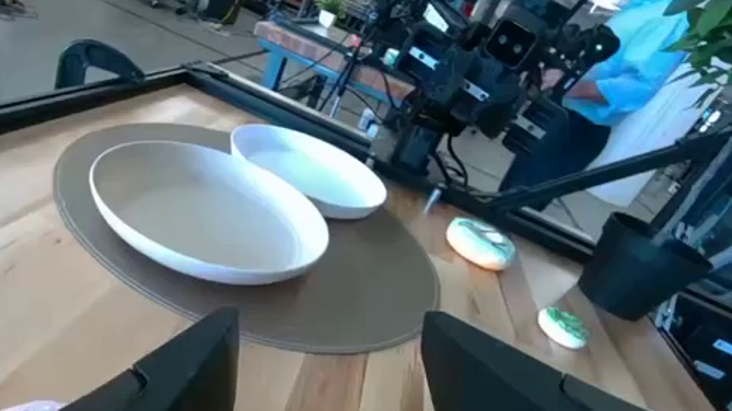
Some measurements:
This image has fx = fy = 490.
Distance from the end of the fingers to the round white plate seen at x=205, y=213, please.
0.337 metres
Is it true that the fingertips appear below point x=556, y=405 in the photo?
no
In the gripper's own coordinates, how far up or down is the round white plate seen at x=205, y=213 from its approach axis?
down by 0.061 metres
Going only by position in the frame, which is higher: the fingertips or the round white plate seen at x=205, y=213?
the round white plate seen at x=205, y=213
